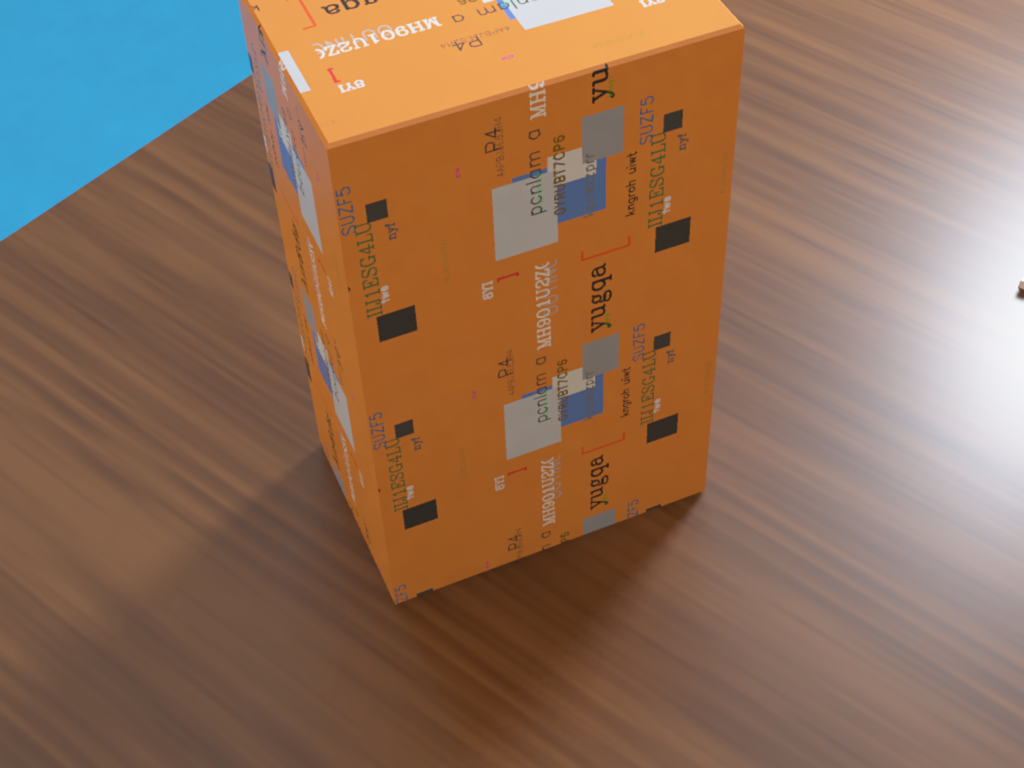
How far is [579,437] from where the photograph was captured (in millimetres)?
416

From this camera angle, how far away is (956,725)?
0.404 meters

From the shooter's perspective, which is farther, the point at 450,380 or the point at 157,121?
the point at 157,121

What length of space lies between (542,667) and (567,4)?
6.77 inches

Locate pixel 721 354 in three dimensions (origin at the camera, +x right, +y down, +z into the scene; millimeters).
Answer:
(64, -9, 494)

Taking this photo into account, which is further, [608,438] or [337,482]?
[337,482]

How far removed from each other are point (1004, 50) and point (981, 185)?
7.9 centimetres

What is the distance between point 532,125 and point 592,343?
73mm

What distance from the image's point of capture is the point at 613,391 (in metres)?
0.409

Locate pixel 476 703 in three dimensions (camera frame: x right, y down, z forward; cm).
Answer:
(-0.9, 8.2, 41.3)

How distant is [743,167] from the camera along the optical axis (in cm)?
55.4

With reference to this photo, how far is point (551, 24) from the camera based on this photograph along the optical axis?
0.344 meters

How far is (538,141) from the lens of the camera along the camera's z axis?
1.116 ft

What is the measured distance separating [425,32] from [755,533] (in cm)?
17.8

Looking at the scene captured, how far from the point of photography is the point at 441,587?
43.8cm

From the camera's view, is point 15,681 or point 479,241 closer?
point 479,241

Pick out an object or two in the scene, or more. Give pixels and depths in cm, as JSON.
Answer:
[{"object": "box", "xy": [502, 258], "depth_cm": 36.0}]

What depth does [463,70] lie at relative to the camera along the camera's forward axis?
33.4cm
